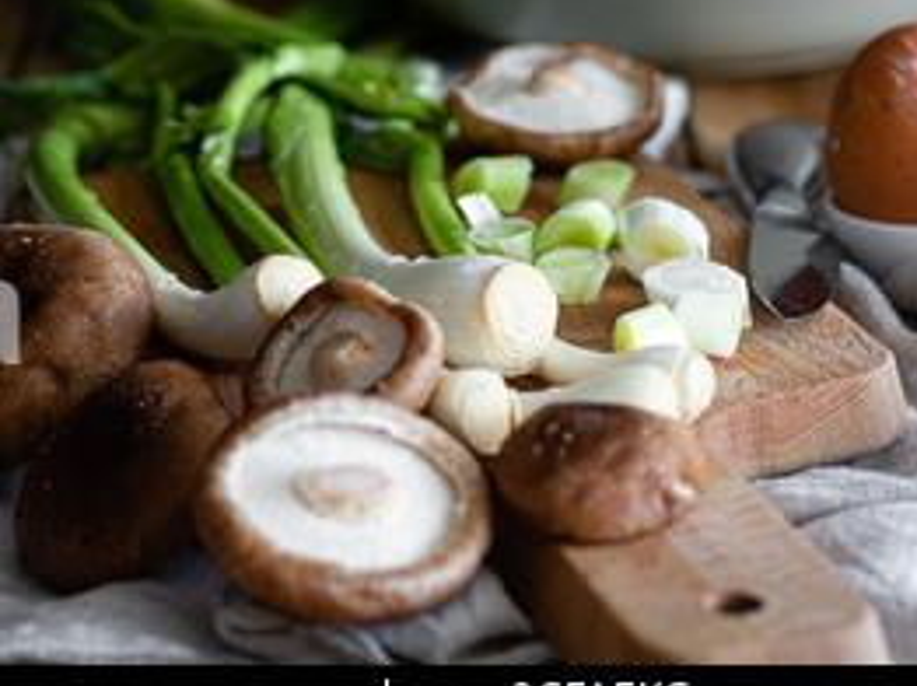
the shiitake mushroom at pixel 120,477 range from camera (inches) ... 35
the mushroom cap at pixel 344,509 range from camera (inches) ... 33
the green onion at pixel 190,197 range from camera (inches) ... 41
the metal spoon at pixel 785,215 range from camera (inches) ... 41
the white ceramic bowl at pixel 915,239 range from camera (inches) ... 40
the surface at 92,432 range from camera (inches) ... 35
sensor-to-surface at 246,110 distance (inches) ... 43
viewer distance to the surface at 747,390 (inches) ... 37
